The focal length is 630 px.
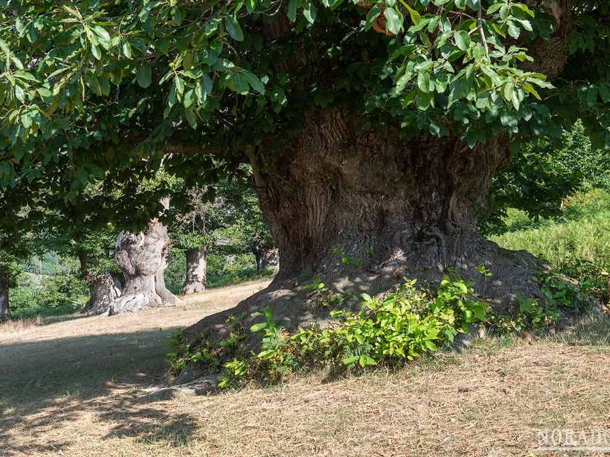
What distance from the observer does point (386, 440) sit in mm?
4354

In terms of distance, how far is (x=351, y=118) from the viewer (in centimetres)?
701

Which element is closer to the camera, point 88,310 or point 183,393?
point 183,393

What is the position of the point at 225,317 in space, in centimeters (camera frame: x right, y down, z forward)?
(-97, 109, 775)

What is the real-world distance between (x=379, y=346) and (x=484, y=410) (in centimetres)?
140

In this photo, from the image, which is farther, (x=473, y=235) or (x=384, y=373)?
(x=473, y=235)

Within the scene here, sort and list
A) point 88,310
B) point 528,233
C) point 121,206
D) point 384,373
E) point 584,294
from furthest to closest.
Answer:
point 88,310, point 528,233, point 121,206, point 584,294, point 384,373

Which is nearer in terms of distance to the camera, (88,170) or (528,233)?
(88,170)

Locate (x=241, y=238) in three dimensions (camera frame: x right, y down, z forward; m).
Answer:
(-2.69, 0.42, 26.75)

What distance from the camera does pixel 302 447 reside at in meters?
4.48

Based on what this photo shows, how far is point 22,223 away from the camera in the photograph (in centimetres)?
835

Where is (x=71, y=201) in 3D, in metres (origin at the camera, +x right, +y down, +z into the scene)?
(-2.26, -0.27, 6.12)

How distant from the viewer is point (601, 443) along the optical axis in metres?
3.78

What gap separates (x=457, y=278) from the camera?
21.8 ft

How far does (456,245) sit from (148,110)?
366 cm

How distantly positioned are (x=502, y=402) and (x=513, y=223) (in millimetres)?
20470

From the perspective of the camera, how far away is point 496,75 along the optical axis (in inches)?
126

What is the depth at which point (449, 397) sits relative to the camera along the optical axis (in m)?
4.96

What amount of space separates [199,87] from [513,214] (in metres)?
24.1

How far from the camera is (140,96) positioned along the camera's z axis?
6347 mm

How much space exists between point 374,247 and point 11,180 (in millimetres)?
3847

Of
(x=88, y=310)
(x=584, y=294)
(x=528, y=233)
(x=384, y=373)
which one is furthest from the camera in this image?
(x=88, y=310)

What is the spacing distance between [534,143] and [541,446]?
8245 mm
